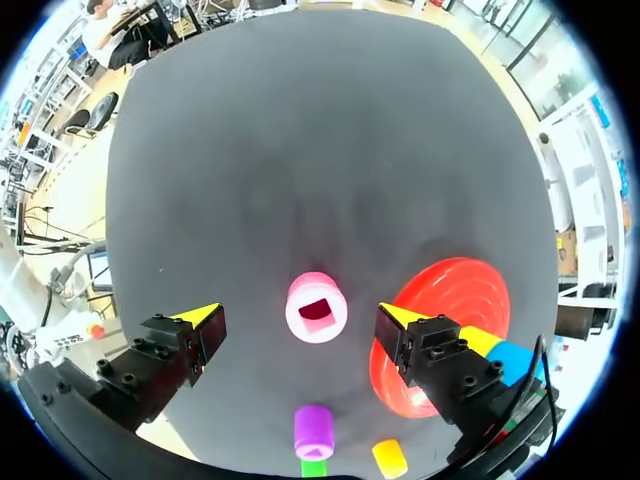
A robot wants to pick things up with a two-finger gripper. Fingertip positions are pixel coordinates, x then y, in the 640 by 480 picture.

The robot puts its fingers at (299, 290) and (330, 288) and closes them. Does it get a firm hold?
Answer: No

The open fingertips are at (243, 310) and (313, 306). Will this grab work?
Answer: No

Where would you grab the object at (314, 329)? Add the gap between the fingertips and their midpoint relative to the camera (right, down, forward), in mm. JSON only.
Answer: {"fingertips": [[276, 306], [355, 296]], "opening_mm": 54, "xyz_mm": [6, 46, 135]}

